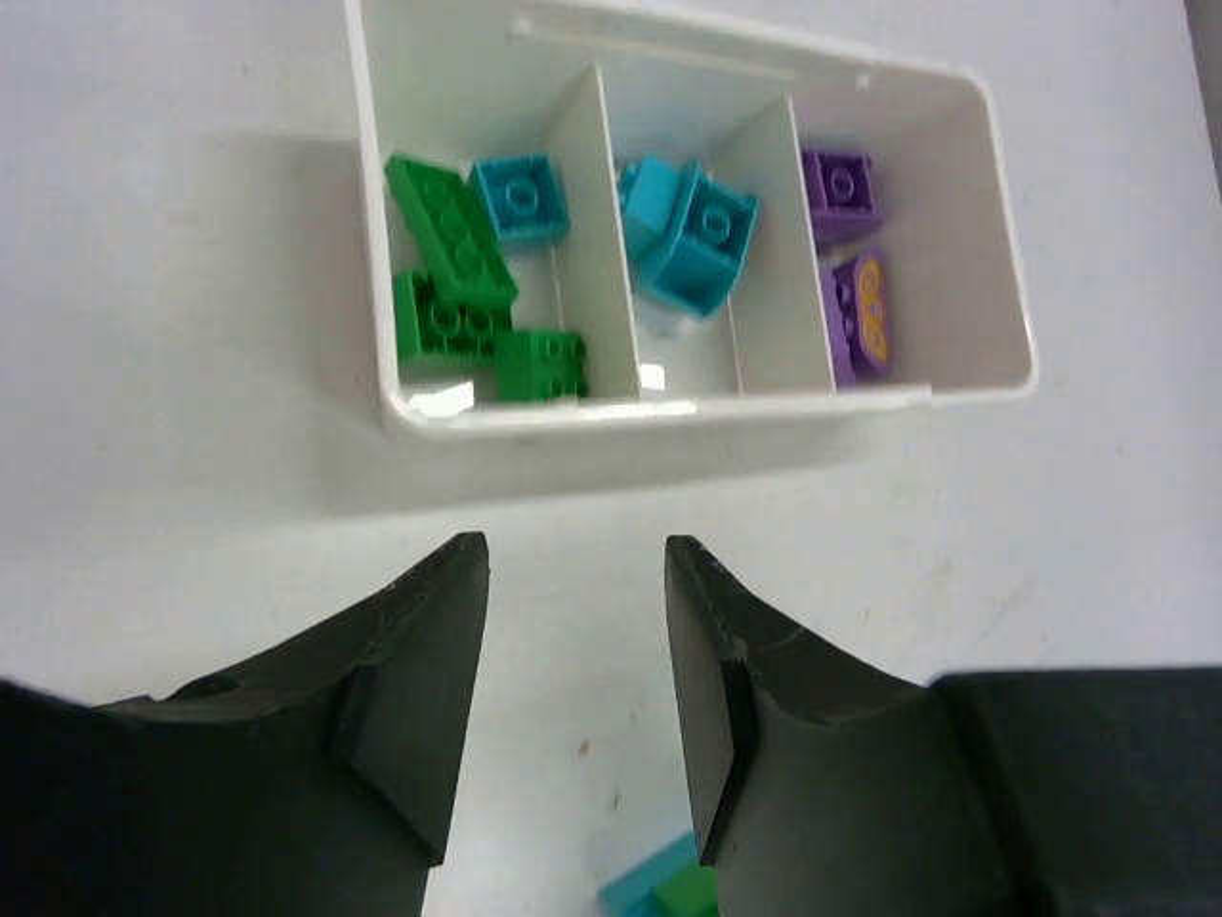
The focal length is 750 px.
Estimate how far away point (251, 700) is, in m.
0.069
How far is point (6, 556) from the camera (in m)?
0.234
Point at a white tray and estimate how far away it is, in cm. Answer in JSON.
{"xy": [464, 81], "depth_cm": 26.4}
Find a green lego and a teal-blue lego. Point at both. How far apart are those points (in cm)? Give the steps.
Green lego: pixel (447, 220), depth ≈ 28.1 cm
Teal-blue lego: pixel (520, 191), depth ≈ 29.4 cm
Gap in the image plane ≈ 3.0 cm
Depth gap = 29.4 - 28.1 = 1.3 cm
Total distance = √(gap in the image plane² + depth gap²) = √(3.0² + 1.3²) = 3.3 cm
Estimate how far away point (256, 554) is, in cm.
26.3
